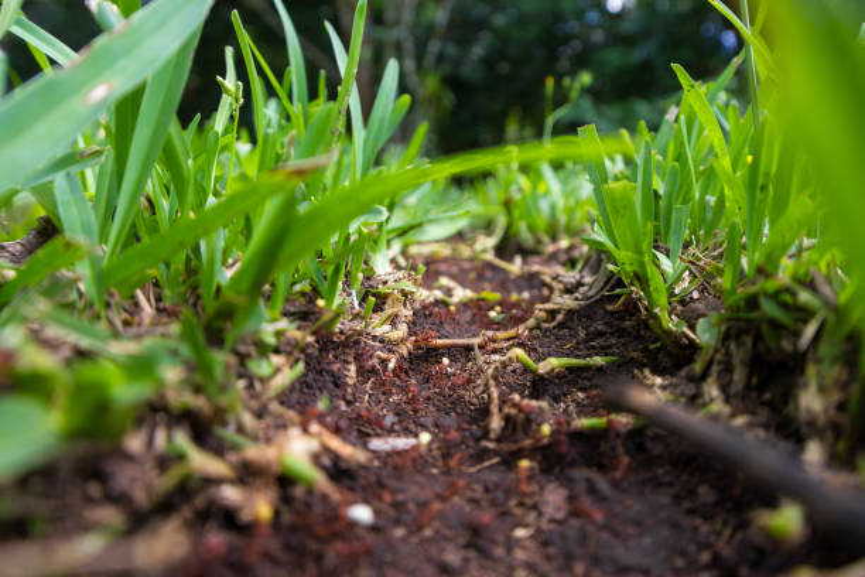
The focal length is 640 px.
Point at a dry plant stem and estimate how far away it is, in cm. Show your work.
Location: (485, 335)
Endpoints: (414, 345), (546, 318)
Span in pixels = sqrt((546 - 414)^2 + (345 - 318)^2) = 135 px
Real span: about 3.5 cm
Depth = focal length * real span / span in pixels = 640 * 3.5 / 135 = 16.6 cm
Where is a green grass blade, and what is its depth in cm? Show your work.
Location: (373, 194)
Endpoints: (226, 287), (619, 137)
Span in pixels = sqrt((619 - 226)^2 + (287 - 137)^2) = 421 px
Real span: about 6.5 cm
Depth = focal length * real span / span in pixels = 640 * 6.5 / 421 = 9.9 cm
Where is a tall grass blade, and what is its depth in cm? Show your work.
Location: (150, 136)
Endpoints: (108, 255), (198, 28)
Span in pixels = sqrt((198 - 108)^2 + (255 - 28)^2) = 244 px
Real span: about 4.4 cm
Depth = focal length * real span / span in pixels = 640 * 4.4 / 244 = 11.5 cm
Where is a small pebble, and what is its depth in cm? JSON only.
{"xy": [390, 444], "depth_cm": 11.6}
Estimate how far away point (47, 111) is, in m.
0.09
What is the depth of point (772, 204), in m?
0.12
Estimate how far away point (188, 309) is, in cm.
11.0
